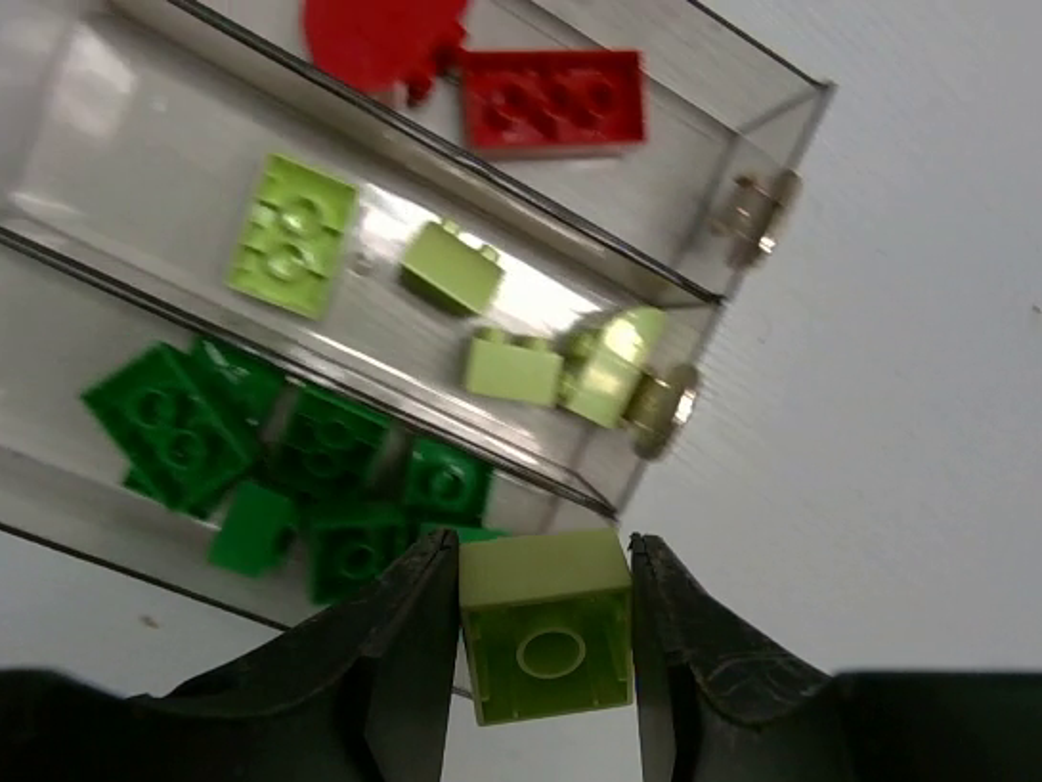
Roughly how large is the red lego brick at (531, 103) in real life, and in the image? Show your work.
Physical size ≈ 6.4 cm
Edges: (464, 105), (643, 101)
Apparent size = √((643 − 464)² + (105 − 101)²) = 179 px
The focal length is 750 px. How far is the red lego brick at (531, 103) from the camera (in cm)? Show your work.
Distance from the camera = focal length × physical size / apparent size = 750 × 6.4 / 179 = 26.8 cm
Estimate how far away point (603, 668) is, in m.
0.144
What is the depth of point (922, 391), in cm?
34.5
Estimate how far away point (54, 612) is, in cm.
27.9
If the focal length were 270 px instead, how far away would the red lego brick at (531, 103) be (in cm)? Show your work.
Distance from the camera = focal length × physical size / apparent size = 270 × 6.4 / 179 = 9.7 cm
